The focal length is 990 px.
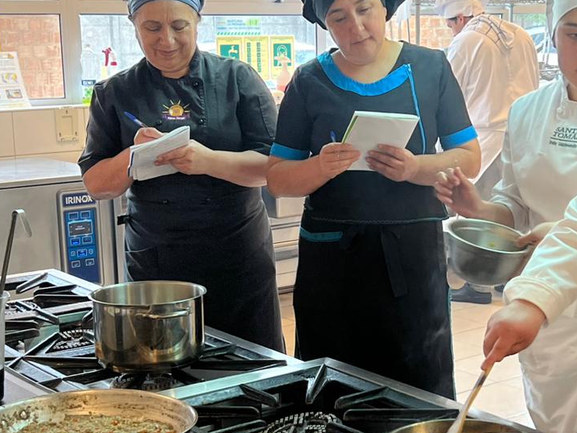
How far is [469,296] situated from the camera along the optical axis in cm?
586

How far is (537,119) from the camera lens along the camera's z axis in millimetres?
2489

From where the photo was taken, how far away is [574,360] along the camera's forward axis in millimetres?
2346

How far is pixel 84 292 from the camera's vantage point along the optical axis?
2522mm

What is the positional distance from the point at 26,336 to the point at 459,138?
1.15m

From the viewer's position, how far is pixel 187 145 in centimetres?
248

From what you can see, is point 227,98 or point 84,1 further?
point 84,1

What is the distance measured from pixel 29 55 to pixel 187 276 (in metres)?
2.86

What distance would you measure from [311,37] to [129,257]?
12.2 feet

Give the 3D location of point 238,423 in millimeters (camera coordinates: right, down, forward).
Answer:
(-80, 332, 1575)

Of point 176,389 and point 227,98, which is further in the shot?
point 227,98

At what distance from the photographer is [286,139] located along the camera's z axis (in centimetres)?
253

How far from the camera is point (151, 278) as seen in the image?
2.63 metres

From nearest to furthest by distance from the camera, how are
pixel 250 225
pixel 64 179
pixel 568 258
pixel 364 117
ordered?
1. pixel 568 258
2. pixel 364 117
3. pixel 250 225
4. pixel 64 179

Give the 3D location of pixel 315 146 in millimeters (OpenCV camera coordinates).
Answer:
(70, -178, 2523)

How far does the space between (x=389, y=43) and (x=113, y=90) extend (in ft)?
2.44

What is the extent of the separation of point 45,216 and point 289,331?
1474 millimetres

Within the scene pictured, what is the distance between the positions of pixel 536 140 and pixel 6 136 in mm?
3086

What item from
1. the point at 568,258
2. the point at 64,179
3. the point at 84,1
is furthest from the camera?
the point at 84,1

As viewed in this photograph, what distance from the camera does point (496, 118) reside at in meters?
5.25

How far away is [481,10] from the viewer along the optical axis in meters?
5.50

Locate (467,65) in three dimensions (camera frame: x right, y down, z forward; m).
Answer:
(0.95, -0.80, 5.26)

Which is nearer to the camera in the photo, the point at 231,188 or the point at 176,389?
the point at 176,389
